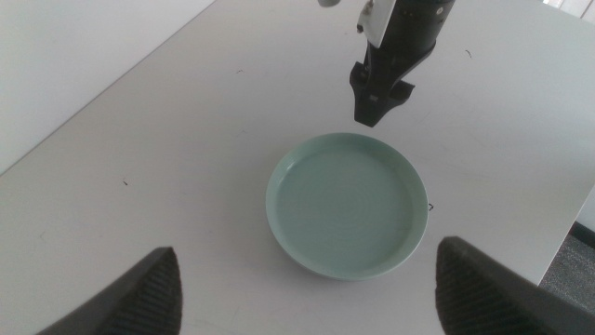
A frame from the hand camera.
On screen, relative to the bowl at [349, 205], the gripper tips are lower.
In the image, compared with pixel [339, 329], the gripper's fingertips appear higher.
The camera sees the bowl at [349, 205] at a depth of 51 cm.
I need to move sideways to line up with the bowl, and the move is 6 cm right.
